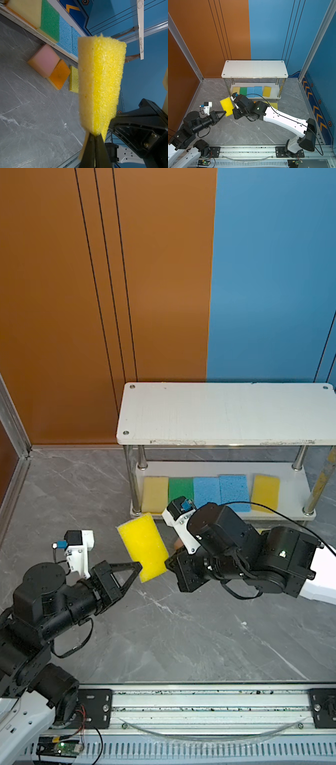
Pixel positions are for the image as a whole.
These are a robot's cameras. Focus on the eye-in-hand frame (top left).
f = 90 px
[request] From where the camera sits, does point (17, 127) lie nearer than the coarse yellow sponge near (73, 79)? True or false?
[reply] true
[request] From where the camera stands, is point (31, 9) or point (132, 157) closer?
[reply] point (31, 9)
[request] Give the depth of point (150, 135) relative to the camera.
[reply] approx. 13 centimeters
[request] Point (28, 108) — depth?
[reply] approx. 30 centimeters
